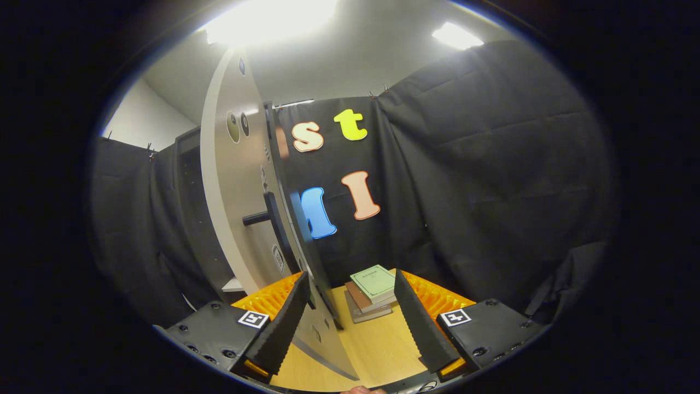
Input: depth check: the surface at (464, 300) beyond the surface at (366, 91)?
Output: No.
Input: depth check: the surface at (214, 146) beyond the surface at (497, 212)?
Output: No.
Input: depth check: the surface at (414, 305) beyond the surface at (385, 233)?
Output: No.
